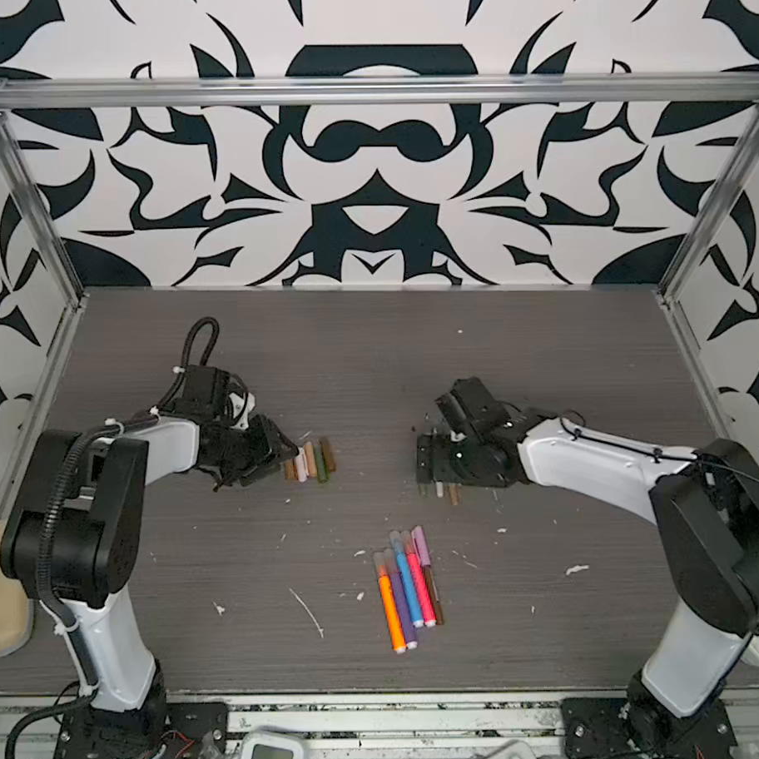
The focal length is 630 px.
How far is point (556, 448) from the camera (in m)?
0.63
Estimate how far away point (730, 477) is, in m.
0.53
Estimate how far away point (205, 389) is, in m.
0.82
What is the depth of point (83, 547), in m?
0.49
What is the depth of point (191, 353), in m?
0.84
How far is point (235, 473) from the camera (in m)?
0.90
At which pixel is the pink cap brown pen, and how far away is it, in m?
(424, 549), 0.893 m
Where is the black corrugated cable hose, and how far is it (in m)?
(83, 690), 0.619 m
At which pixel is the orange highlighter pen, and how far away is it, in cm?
(391, 616), 83.6 cm
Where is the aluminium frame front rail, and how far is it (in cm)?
(340, 736), 76.3 cm
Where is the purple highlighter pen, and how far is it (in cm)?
(398, 595), 85.1 cm
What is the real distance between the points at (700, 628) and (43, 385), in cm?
106.9
